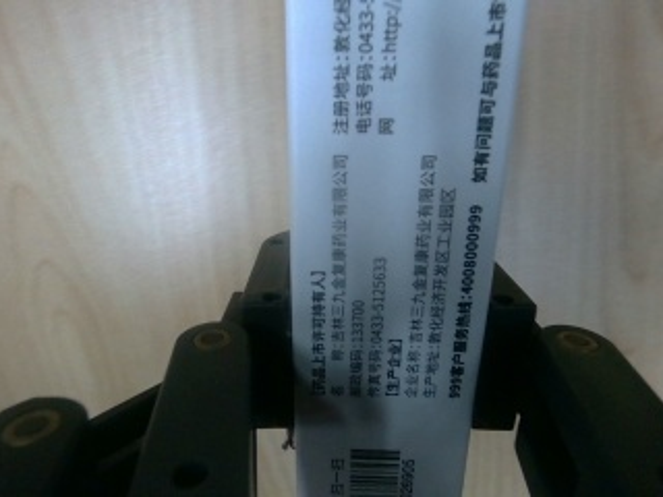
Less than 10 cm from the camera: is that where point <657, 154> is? No
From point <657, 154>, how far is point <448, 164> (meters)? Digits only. 0.136
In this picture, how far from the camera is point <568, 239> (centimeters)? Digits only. 16.8
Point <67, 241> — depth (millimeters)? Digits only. 168
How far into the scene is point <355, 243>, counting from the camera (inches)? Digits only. 2.7
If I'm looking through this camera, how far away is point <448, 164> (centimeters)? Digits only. 6.4
